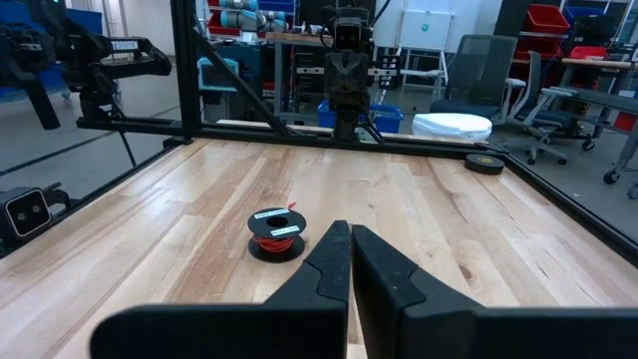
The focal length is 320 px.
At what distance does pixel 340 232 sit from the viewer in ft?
0.31

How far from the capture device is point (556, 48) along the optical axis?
149.77 inches

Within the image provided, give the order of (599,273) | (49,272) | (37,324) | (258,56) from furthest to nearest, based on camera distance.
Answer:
1. (258,56)
2. (599,273)
3. (49,272)
4. (37,324)

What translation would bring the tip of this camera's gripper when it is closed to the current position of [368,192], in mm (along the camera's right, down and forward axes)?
(69, 1, 428)

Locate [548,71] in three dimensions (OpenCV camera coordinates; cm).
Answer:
(253.2, -122.1, 353.9)

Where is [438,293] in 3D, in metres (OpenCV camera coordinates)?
(0.022, 0.021, 0.061)

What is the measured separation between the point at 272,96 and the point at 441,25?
2.97 metres

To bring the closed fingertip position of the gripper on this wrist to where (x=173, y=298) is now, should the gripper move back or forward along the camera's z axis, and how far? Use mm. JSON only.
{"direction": "forward", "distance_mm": 191}

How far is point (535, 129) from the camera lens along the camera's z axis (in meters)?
3.16

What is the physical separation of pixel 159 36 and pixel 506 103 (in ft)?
15.31

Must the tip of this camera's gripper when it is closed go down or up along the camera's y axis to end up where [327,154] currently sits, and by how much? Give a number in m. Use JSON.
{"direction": "up", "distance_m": 0.078}

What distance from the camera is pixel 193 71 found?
0.70 m

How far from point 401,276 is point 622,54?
4.46 metres

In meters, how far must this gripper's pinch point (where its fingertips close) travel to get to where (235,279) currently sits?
0.26

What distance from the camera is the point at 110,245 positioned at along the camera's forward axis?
1.200 feet

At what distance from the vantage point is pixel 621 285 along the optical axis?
0.36 meters

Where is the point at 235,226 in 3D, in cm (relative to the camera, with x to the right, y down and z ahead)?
(-11.0, 5.9, 41.9)

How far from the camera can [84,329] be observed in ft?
0.86

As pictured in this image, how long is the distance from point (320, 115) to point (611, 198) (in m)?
2.31

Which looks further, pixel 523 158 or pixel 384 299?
pixel 523 158

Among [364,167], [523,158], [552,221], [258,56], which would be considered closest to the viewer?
[552,221]

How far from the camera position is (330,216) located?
0.46 m

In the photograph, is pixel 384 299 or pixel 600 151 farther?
pixel 600 151

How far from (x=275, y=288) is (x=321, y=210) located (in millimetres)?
172

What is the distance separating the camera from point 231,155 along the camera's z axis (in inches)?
25.94

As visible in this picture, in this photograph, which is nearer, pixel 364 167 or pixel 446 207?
pixel 446 207

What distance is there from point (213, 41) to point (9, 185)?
159.4 cm
